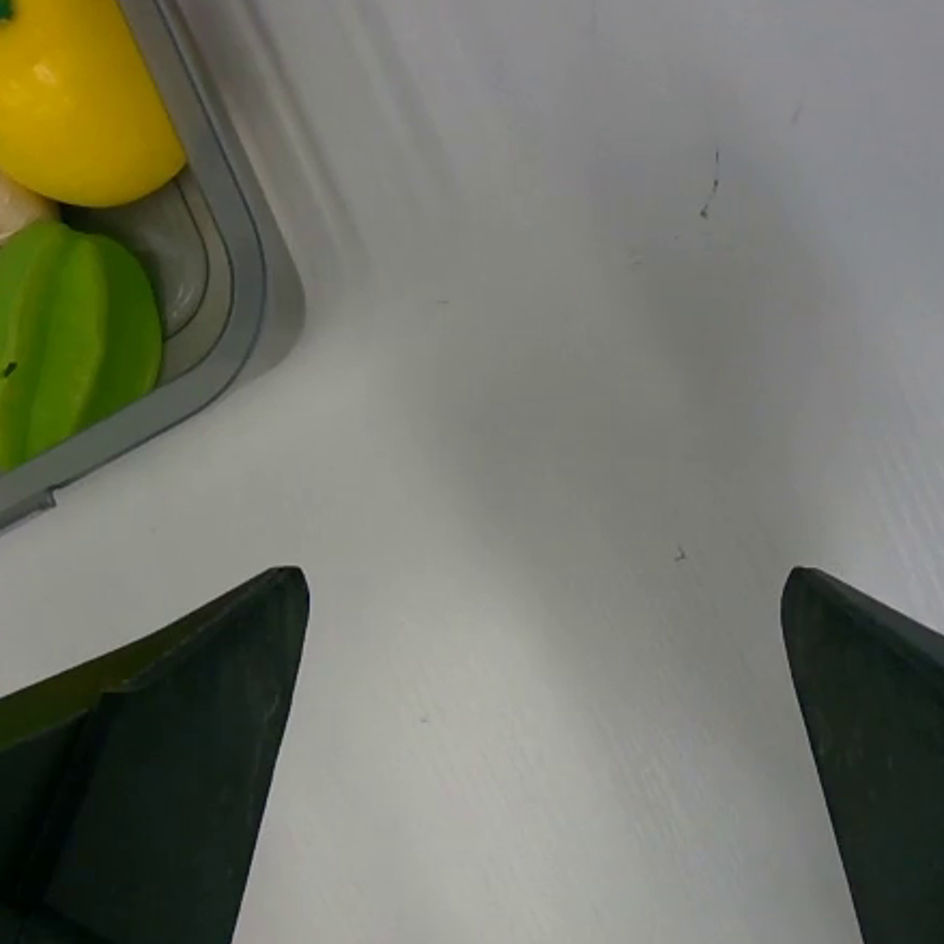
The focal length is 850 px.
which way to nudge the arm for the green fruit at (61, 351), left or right left
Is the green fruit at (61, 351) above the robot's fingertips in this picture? yes
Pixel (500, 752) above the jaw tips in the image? no
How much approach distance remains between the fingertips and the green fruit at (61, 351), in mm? 141
